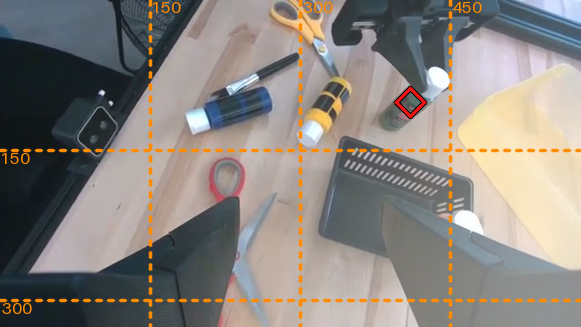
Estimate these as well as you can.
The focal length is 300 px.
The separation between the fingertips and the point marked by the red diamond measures 0.274 meters.
